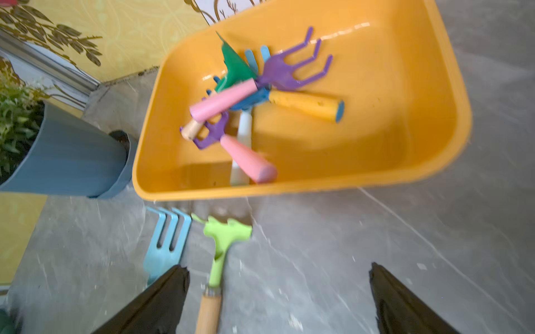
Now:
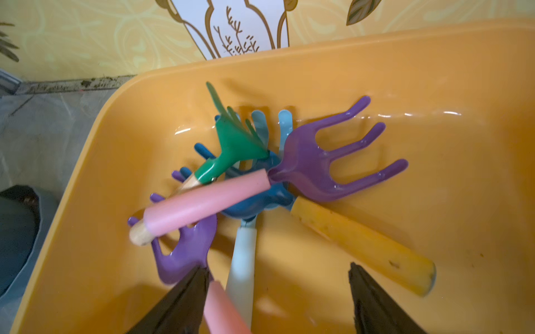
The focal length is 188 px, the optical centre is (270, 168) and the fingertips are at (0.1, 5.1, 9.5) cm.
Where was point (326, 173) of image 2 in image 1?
[291, 76]
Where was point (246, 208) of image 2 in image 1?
[244, 103]
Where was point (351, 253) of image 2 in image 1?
[300, 109]
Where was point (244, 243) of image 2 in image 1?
[244, 120]
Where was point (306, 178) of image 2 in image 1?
[277, 79]
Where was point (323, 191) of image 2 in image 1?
[289, 86]
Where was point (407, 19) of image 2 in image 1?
out of view
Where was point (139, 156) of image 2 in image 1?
[182, 92]
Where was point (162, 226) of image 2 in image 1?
[201, 114]
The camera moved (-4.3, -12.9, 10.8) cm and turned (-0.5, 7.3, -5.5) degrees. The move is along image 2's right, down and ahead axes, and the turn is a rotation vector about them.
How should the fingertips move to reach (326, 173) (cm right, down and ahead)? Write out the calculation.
In image 1: (291, 76)
Lens distortion: small, but non-square pixels can throw off triangulation
Depth by eye ≈ 16.4 cm
Right of the camera = (x − centre x) × depth / focal length = (326 − 270) × 16.4 / 188 = 4.9 cm
Down from the camera = (y − centre y) × depth / focal length = (173 − 168) × 16.4 / 188 = 0.4 cm
Offset = (right, down, depth) − fingertips = (4.9, 0.4, 16.4) − (0.1, 5.1, 9.5) = (4.8, -4.7, 6.9) cm
Is that point where the fingertips would close? no
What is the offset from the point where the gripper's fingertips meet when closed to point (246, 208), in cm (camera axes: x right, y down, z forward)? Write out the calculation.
In image 1: (244, 103)
Lens distortion: small, but non-square pixels can throw off triangulation
Depth by eye ≈ 16.1 cm
Right of the camera ≈ -2.1 cm
Down from the camera ≈ 3.2 cm
Offset = (right, down, depth) − fingertips = (-2.1, 3.2, 16.1) − (0.1, 5.1, 9.5) = (-2.2, -1.9, 6.6) cm
Is that point where the fingertips would close? no
